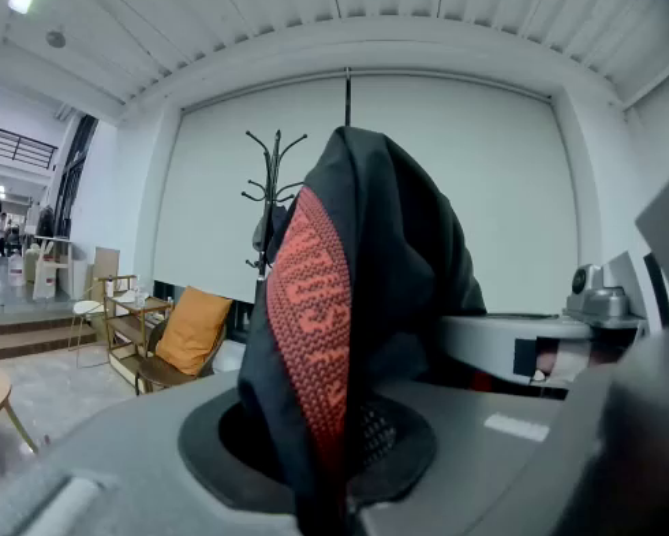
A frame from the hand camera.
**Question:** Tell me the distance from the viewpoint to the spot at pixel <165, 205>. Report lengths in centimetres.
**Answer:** The camera sees the spot at pixel <165, 205> at a depth of 151 cm.

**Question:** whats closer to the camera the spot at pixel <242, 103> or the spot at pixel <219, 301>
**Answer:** Looking at the spot at pixel <242, 103> and the spot at pixel <219, 301>, the camera sits closer to the spot at pixel <219, 301>.

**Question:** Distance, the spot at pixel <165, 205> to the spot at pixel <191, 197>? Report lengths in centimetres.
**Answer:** A string stretched from the spot at pixel <165, 205> to the spot at pixel <191, 197> would measure 37 cm.

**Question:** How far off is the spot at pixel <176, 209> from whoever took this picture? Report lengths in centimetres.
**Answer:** The z-distance from the camera to the spot at pixel <176, 209> is 149 cm.

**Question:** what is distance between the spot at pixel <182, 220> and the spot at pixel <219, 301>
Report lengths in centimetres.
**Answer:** The 3D distance between the spot at pixel <182, 220> and the spot at pixel <219, 301> comes to 93 cm.

